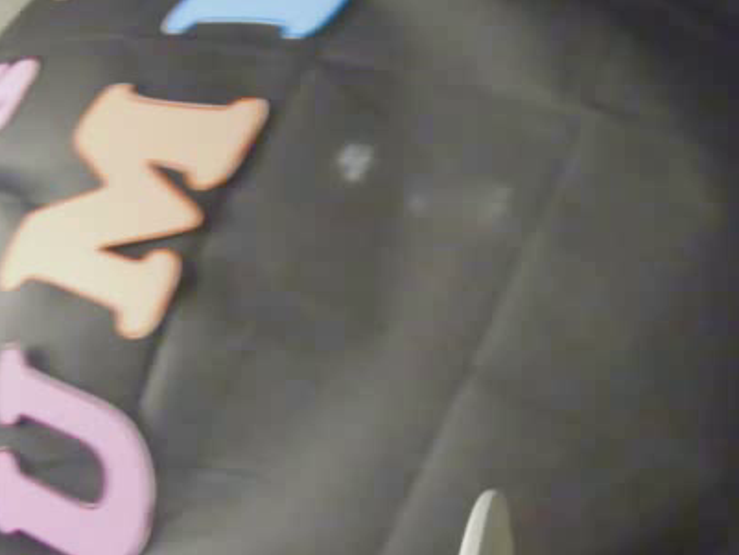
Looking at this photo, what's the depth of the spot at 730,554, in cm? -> The camera is 43.5 cm from the spot at 730,554.
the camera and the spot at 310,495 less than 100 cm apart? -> Yes
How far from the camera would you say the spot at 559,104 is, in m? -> Close to 0.594 m.
